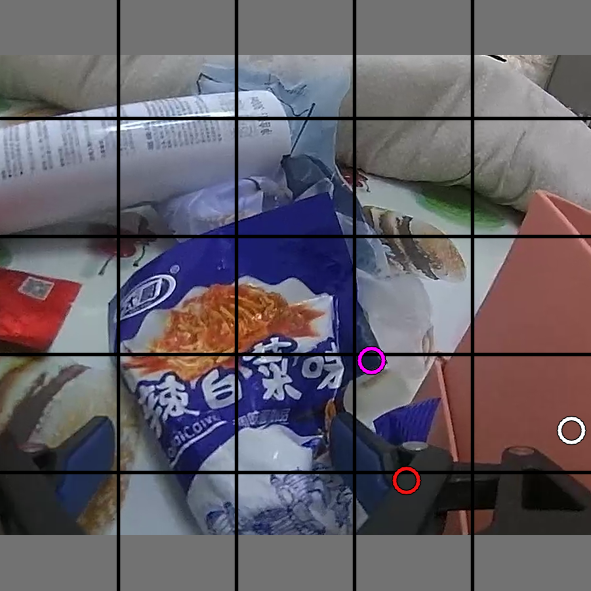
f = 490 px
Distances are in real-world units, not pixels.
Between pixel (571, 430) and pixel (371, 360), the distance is 9.7 centimeters.
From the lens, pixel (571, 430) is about 10.9 centimeters away.
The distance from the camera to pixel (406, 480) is 8.2 centimeters.
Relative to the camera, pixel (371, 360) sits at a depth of 19.6 centimeters.
